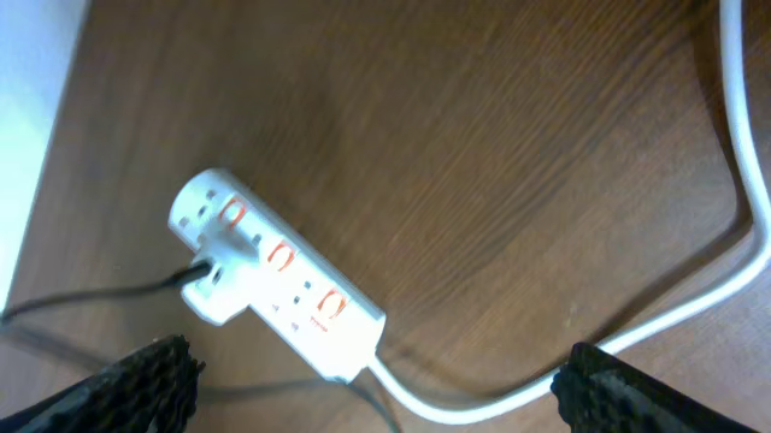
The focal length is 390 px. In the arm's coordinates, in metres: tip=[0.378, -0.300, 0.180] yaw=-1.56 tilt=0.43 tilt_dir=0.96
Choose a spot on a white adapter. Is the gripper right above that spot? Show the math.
White adapter: pixel (274, 277)
Spot straight below the gripper: (478, 220)
Offset right in the picture ~ -0.150 m
Offset up in the picture ~ -0.052 m
Picture right, in the arm's axes = (cos(yaw), sin(yaw)) = (cos(-1.56), sin(-1.56)) = (0.011, -1.000)
Picture up, in the arm's axes = (-sin(yaw), cos(yaw)) = (1.000, 0.011)
Move = offset right * picture right + offset up * picture up = -0.150 * (0.011, -1.000) + (-0.052) * (1.000, 0.011) = (-0.054, 0.149) m
Target = tip + move = (0.378, -0.300) + (-0.054, 0.149) = (0.324, -0.151) m
Length of the move = sqrt((-0.054)**2 + 0.149**2) = 0.158 m
Lined up (within 0.02 m)? 0.158 >= 0.02, so no
